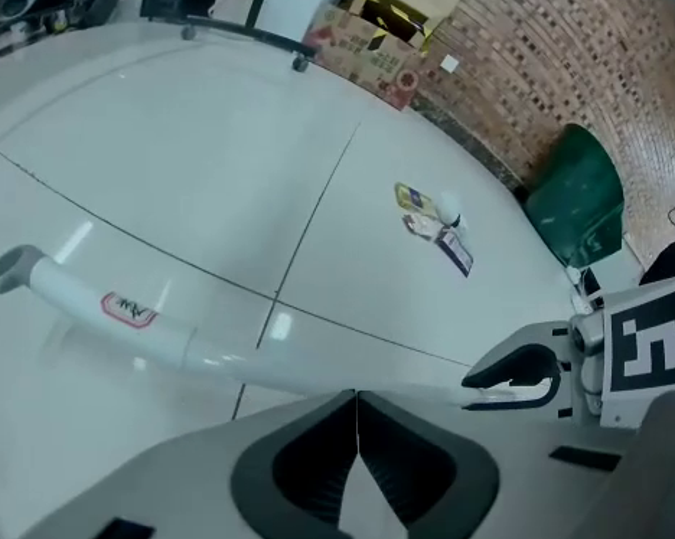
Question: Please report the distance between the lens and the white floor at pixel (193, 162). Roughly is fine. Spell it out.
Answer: twenty-four centimetres

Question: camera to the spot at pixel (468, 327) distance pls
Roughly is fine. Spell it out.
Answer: thirty centimetres

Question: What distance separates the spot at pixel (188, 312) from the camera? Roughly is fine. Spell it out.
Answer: sixteen centimetres

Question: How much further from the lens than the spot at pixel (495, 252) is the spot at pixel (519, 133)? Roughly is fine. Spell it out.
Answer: fifty-four centimetres

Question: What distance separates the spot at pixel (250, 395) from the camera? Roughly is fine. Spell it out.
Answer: fifteen centimetres

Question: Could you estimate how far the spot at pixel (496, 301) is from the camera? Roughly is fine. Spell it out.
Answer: thirty-eight centimetres

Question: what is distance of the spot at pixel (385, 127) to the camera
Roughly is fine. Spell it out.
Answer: sixty-three centimetres

